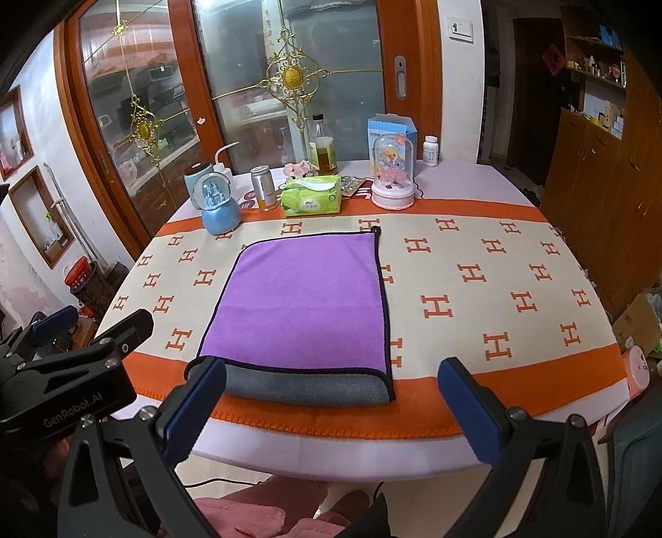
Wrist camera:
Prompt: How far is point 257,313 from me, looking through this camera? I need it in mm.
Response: 401 mm

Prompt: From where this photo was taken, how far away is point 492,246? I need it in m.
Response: 0.458 m

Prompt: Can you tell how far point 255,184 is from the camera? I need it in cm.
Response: 58.7 cm

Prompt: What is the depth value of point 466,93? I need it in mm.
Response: 583 mm

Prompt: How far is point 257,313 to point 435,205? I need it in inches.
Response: 19.0 in

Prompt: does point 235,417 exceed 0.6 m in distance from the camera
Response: Nope

